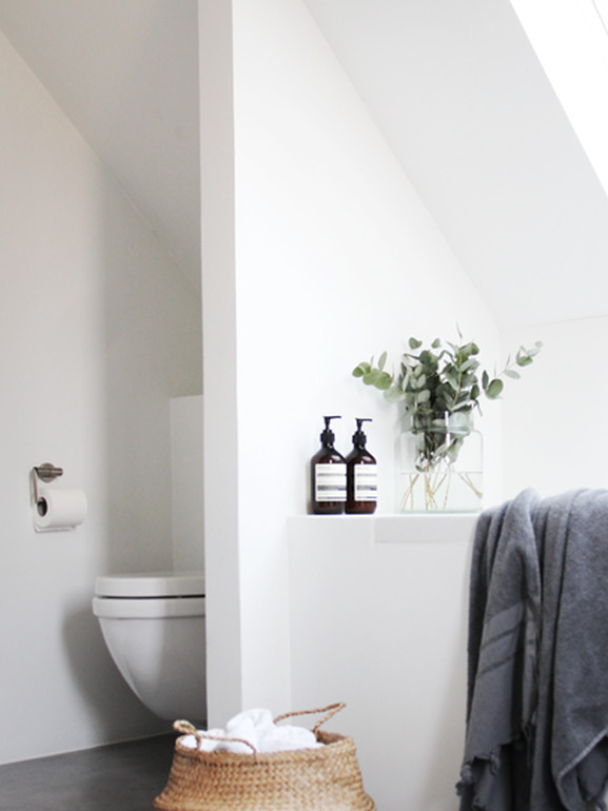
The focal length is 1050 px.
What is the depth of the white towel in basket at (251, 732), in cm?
193.0
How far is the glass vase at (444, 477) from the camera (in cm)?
272.9
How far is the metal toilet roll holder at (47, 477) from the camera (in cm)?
299.4
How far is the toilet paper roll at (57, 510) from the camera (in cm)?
296.1
